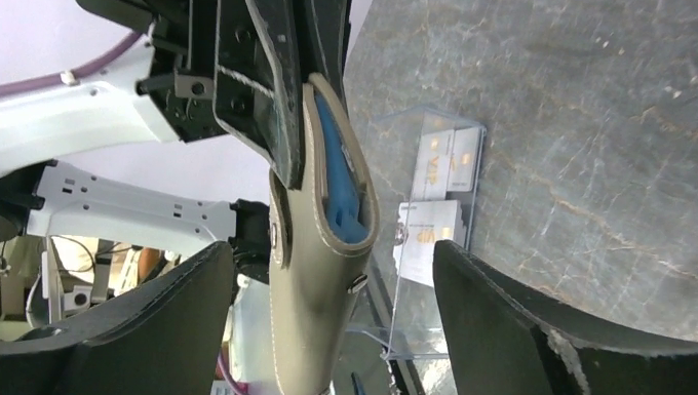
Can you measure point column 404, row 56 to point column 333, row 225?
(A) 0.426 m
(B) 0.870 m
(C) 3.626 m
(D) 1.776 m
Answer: A
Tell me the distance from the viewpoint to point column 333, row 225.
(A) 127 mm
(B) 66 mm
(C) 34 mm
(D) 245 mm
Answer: A
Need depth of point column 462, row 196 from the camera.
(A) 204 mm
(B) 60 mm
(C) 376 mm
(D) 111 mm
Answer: C
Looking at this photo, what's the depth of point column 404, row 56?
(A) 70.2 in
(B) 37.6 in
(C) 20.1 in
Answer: C
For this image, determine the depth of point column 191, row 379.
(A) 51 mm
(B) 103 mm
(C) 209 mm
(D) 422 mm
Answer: B
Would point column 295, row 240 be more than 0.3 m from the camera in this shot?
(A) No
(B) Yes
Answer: A
